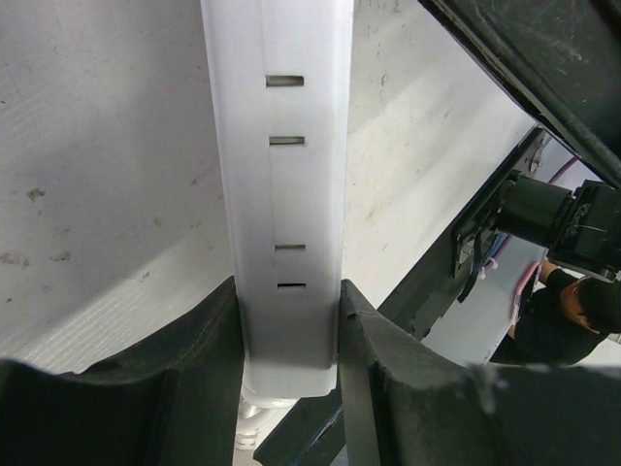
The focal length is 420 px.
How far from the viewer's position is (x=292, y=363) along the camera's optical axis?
13.6 cm

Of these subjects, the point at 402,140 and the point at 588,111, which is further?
the point at 402,140

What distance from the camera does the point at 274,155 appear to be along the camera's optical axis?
0.103 m

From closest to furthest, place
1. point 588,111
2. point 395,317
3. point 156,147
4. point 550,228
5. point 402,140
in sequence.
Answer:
1. point 588,111
2. point 156,147
3. point 402,140
4. point 395,317
5. point 550,228

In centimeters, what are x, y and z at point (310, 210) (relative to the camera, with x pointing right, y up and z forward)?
(0.0, 0.6, 11.0)

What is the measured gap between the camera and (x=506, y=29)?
9.8 cm

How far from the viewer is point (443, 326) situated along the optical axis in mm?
503

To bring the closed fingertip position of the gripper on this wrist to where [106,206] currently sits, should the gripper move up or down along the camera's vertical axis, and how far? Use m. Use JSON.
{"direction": "up", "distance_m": 0.028}

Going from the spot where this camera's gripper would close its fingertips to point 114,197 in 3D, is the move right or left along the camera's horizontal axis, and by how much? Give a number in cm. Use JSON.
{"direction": "left", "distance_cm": 5.8}

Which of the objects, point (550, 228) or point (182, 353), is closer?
point (182, 353)

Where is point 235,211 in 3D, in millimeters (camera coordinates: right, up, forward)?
(-20, 6, 110)

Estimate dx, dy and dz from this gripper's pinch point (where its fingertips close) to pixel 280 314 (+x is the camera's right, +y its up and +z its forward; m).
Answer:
(-0.002, -0.006, -0.023)

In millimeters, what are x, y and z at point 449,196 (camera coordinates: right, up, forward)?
(117, 31, 355)

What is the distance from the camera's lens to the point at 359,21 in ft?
0.630

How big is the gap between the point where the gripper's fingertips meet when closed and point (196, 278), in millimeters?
50

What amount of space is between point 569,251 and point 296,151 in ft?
1.198

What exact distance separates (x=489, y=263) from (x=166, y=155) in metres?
0.475

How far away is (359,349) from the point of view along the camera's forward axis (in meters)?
0.085

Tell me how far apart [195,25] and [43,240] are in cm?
8.2

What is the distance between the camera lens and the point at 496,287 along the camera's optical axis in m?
0.634

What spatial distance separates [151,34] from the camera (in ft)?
0.414

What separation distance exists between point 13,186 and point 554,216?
0.424m

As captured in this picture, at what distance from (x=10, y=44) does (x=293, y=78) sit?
0.235 ft

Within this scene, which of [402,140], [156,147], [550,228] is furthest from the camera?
[550,228]

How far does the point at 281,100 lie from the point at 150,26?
0.059m

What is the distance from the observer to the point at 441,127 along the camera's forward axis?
0.295 metres

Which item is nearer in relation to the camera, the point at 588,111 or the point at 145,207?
the point at 588,111
